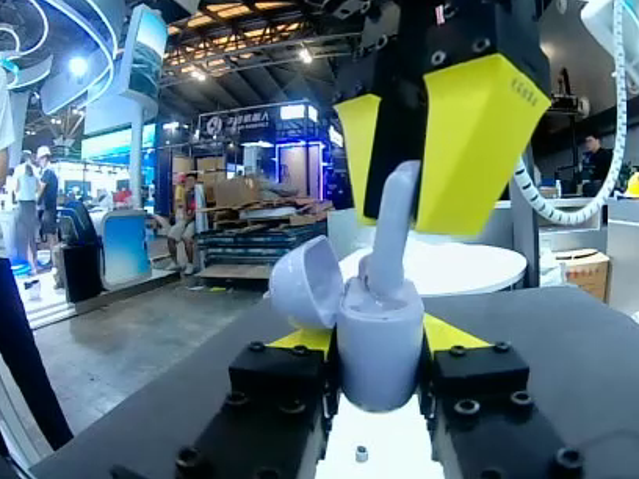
The camera is separated from pixel [577, 270] by 1.6 metres.
Pixel [185, 146] has a depth from the camera of 5.7 metres.
The distance of pixel [527, 238] from the pale lilac earbud case at [381, 360] is about 1.1 metres.
The real-world distance between pixel [577, 270] and pixel [533, 326] is approximately 1.7 metres.
Relative to the camera, pixel [135, 60] sits at a depth of 2.5 metres.
Seen from the camera, pixel [533, 326] lies at a depth of 0.4 metres.
Pixel [520, 136] lies at a distance from pixel [135, 60] of about 3.4 metres.
